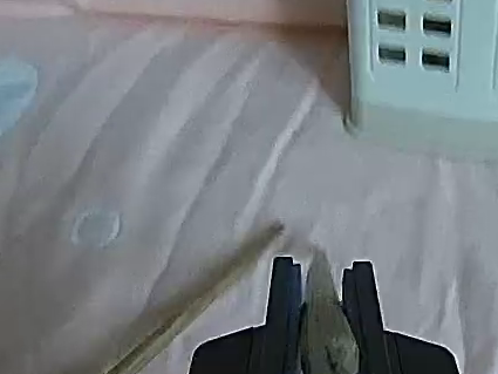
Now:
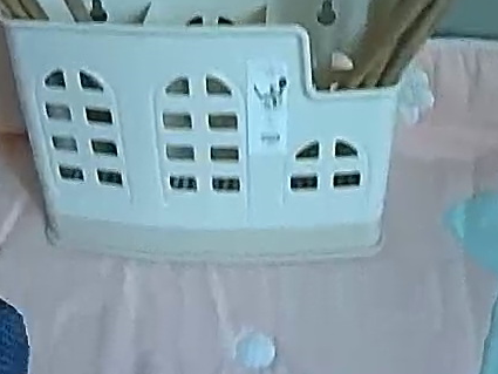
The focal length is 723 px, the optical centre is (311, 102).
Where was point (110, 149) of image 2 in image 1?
[443, 28]
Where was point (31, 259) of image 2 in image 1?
[329, 147]
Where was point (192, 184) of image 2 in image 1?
out of view
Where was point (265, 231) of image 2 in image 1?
out of view
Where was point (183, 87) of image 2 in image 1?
out of view
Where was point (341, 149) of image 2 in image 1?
out of view
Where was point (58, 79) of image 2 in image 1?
out of view
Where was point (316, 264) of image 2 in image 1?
out of view
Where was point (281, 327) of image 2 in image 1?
out of view
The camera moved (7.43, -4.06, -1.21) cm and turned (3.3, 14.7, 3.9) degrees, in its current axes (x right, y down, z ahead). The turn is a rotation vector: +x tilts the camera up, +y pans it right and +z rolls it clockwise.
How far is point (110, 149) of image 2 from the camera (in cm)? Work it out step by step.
Same point in image 1: (443, 28)
Lens distortion: too large to triangulate
Depth by eye ≈ 35.4 cm
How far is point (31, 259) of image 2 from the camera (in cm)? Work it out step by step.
Same point in image 1: (329, 147)
Lens distortion: too large to triangulate
Depth by eye ≈ 38.1 cm
